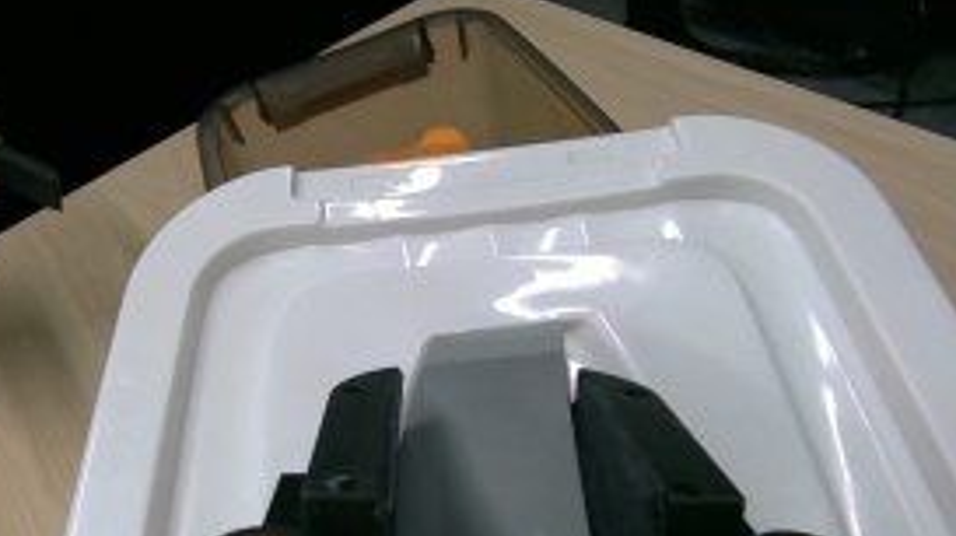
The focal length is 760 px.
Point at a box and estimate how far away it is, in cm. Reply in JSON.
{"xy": [446, 75], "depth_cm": 41.7}
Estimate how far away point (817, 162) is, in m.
0.163
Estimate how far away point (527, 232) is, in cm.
17.0
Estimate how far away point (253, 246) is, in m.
0.173
